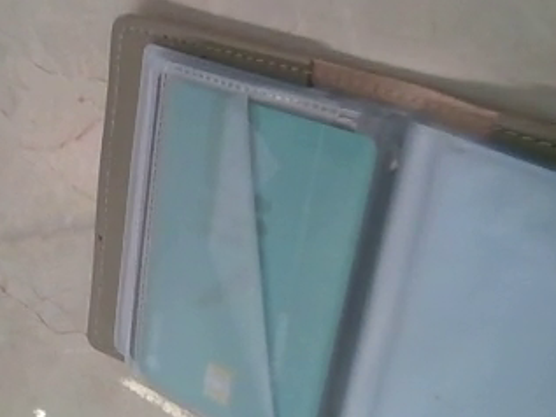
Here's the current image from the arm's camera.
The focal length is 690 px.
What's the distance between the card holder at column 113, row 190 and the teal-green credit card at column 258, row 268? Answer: around 6.2 cm
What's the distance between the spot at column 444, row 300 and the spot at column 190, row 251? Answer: around 6.6 cm
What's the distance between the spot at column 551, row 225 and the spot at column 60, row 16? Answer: around 14.8 cm
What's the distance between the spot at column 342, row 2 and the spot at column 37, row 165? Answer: around 12.1 cm
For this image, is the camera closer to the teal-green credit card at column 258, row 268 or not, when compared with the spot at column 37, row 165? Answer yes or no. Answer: yes
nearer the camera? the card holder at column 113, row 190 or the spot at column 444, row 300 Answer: the spot at column 444, row 300
